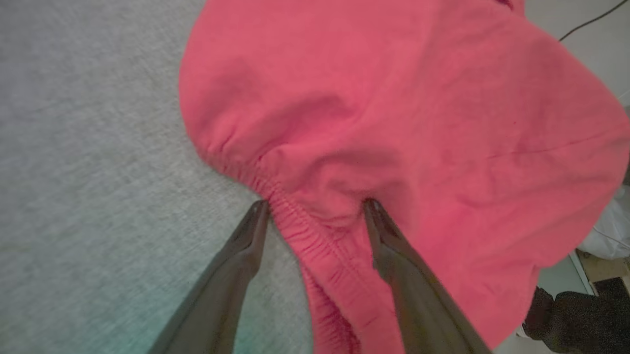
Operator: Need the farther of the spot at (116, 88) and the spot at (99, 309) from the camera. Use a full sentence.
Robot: Measured from the camera, the farther of the spot at (116, 88) and the spot at (99, 309) is the spot at (116, 88).
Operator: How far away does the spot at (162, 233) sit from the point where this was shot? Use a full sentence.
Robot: Looking through the camera, the spot at (162, 233) is about 9.9 centimeters away.
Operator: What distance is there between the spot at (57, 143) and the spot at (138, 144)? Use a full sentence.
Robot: A string stretched from the spot at (57, 143) to the spot at (138, 144) would measure 2.8 centimeters.
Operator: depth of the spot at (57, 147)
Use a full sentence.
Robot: The camera depth at the spot at (57, 147) is 9.0 centimeters.
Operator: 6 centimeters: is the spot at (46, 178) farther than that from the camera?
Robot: yep
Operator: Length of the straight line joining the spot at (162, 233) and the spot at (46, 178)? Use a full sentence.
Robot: A straight line from the spot at (162, 233) to the spot at (46, 178) would be 4.7 centimeters long.
